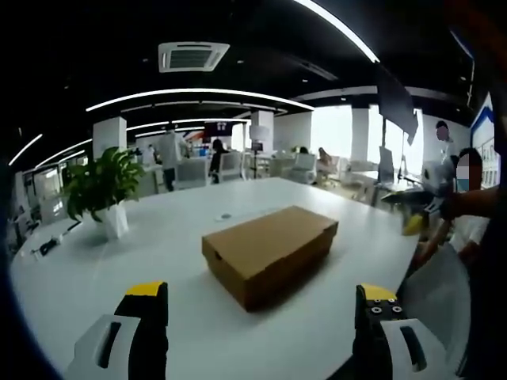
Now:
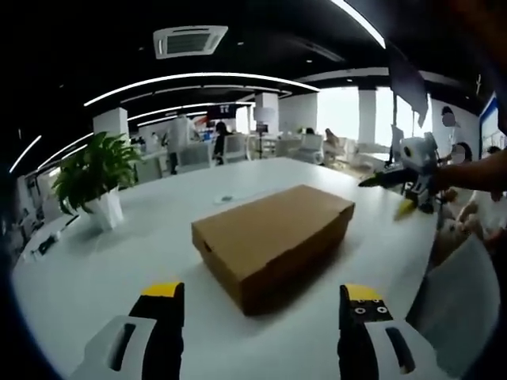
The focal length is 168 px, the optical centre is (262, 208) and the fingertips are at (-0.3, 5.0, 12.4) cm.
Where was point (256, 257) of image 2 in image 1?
[257, 262]
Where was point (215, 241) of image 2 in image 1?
[223, 251]
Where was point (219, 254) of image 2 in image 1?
[228, 261]
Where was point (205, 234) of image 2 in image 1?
[215, 246]
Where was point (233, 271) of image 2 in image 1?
[240, 273]
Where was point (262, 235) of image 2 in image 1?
[260, 248]
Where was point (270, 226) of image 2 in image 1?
[266, 241]
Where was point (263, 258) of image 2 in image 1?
[263, 263]
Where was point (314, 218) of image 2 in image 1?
[303, 234]
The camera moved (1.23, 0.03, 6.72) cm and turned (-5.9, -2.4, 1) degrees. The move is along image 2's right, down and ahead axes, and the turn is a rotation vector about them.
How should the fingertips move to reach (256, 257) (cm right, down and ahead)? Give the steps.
In image 1: (257, 262)
Lens distortion: too large to triangulate
Estimated depth ≈ 20.0 cm
Right of the camera ≈ -0.8 cm
Down from the camera ≈ 6.1 cm
From the fingertips = (right, down, depth) − fingertips = (-0.8, 6.1, 20.0) − (-0.3, 5.0, 12.4) = (-0.5, 1.1, 7.6) cm
Between the fingers? no
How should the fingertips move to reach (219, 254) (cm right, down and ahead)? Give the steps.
In image 1: (228, 261)
Lens distortion: small
With the camera's turn undone = (228, 261) rotated by (5.9, 2.4, -1) degrees = (237, 243)
Parallax in x = 237 − 219 = 18 px
Pixels from centre = 237 − 262 = -25 px
Depth = (focal length × move right − pixels from centre × move ahead) ÷ parallax = (168 × 1.23 − (-25) × 6.72) ÷ 18 = (206.64 − (-168)) ÷ 18 = 374.64 ÷ 18 = 20.8 cm
Right of the camera ≈ -5.5 cm
Down from the camera ≈ 6.0 cm
From the fingertips = (right, down, depth) − fingertips = (-5.5, 6.0, 20.8) − (-0.3, 5.0, 12.4) = (-5.2, 1.0, 8.4) cm
Between the fingers? no
